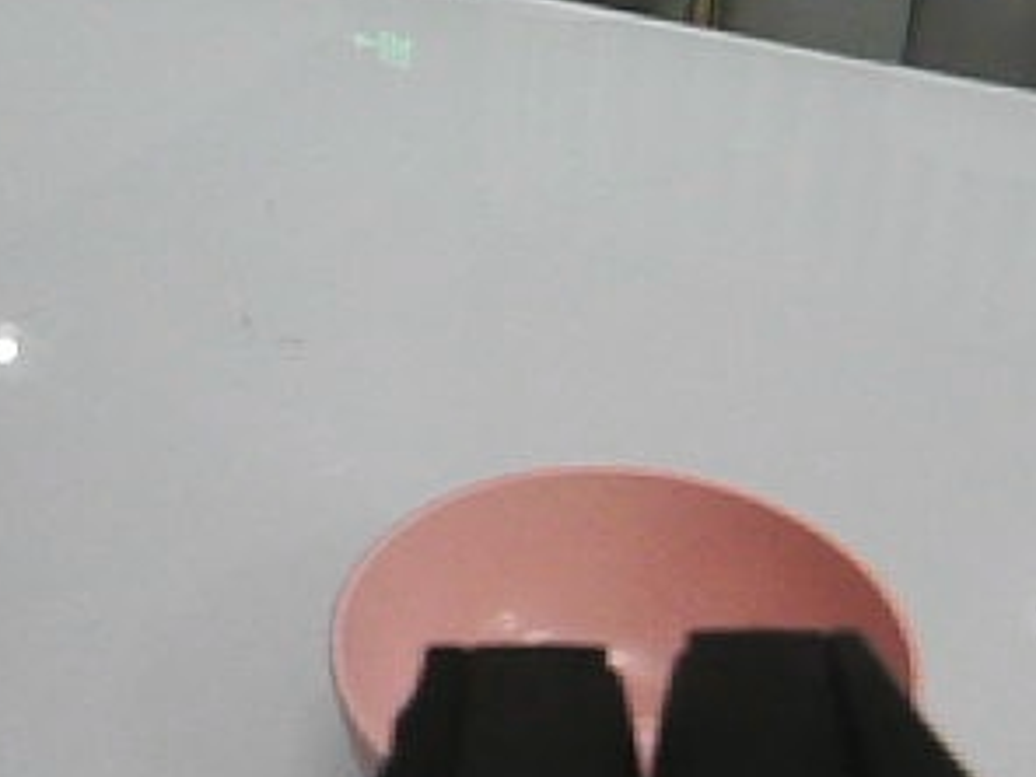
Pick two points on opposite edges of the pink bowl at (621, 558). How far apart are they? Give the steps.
Physical size ≈ 13.4 cm
Edge pixels: (336, 615), (896, 608)
Size in the image = √((896 − 336)² + (615 − 608)²) = 560 px
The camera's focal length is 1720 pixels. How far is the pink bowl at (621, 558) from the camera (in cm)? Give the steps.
Depth = focal length × physical size / size in the image = 1720 × 13.4 / 560 = 41.2 cm
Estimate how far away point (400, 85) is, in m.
0.824
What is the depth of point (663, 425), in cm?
58.1
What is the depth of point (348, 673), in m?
0.376
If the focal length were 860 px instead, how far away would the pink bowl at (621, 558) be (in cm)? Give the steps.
Depth = focal length × physical size / size in the image = 860 × 13.4 / 560 = 20.6 cm
